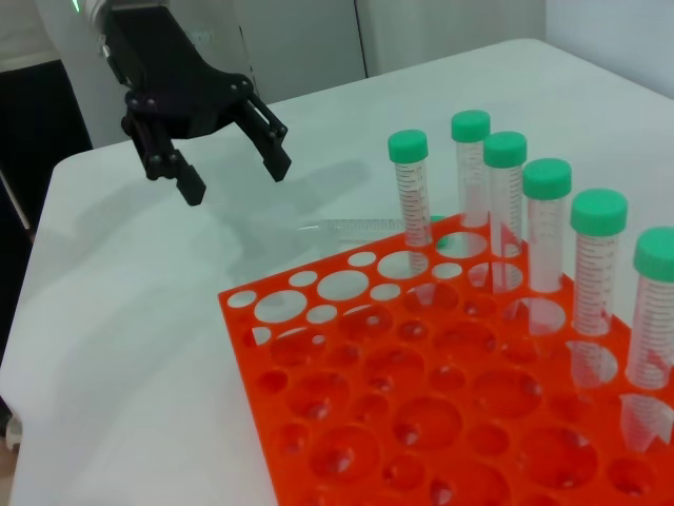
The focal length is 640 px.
> Estimate the real-world distance between the spot at pixel 374,26 and the spot at pixel 285,38. Roughly is fine. Don't use digits.
two hundred fifty-eight millimetres
> The spot at pixel 290,297 is how far from the camera? Roughly is fine. Don't use digits.
four hundred forty-eight millimetres
> nearer the camera? the spot at pixel 374,26 or the spot at pixel 186,244
the spot at pixel 186,244
